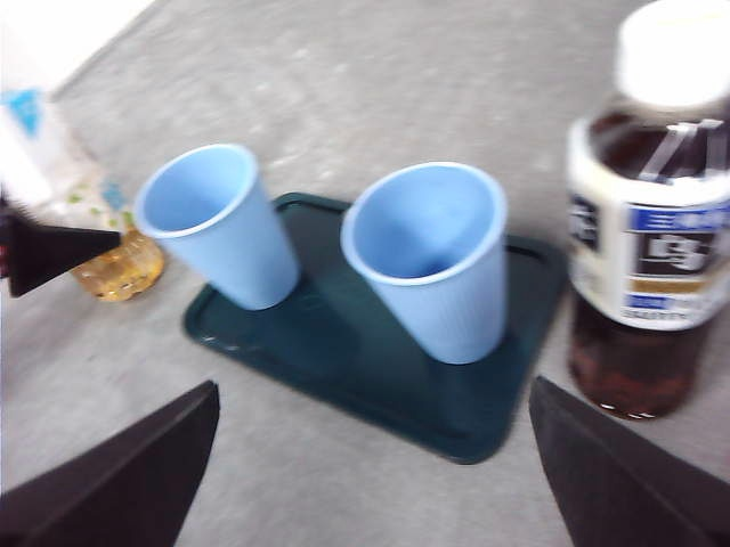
With the tray near (331, 342) as reference, camera depth of the dark tea bottle near (650, 158): closer.
With respect to the dark tea bottle near (650, 158), the tray near (331, 342) is positioned to the left in the frame.
Toward the dark tea bottle near (650, 158), the tray near (331, 342) must move in the image in this vertical direction: up.
